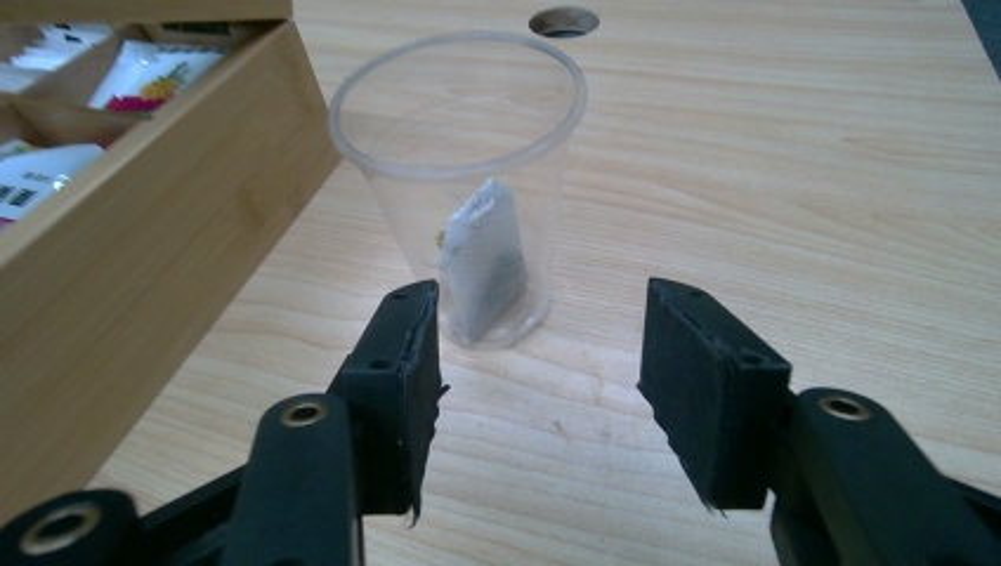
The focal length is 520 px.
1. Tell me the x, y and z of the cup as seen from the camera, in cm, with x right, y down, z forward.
[-1.4, -5.7, 17.1]
